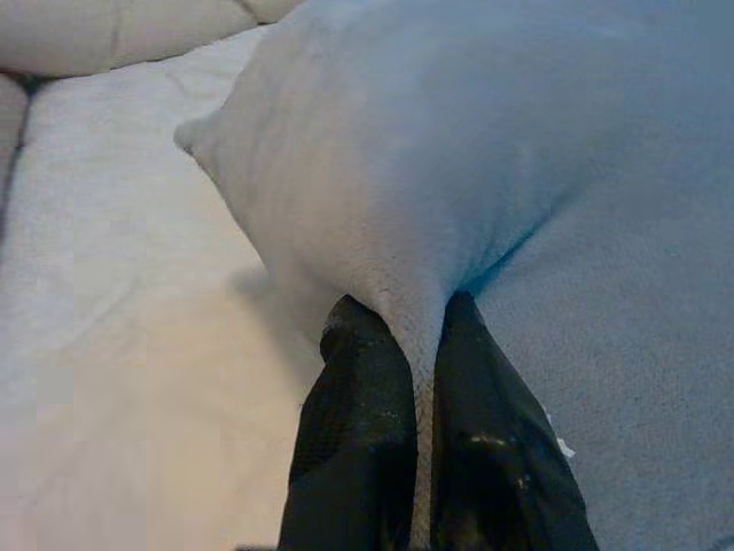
Is the spot at pixel (x=223, y=276) less than 70 cm away from where the picture was taken?
A. Yes
B. No
A. Yes
Find the distance between the spot at pixel (x=633, y=139) and the camera.
A. 12 cm
B. 9 cm
A. 12 cm
Measured from the camera, is the spot at pixel (x=354, y=189) farther than the spot at pixel (x=114, y=239)?
A. No
B. Yes
A. No
How distant is the spot at pixel (x=223, y=276) from the spot at pixel (x=705, y=266)?
A. 9 cm
B. 18 cm
C. 37 cm
D. 77 cm
C. 37 cm
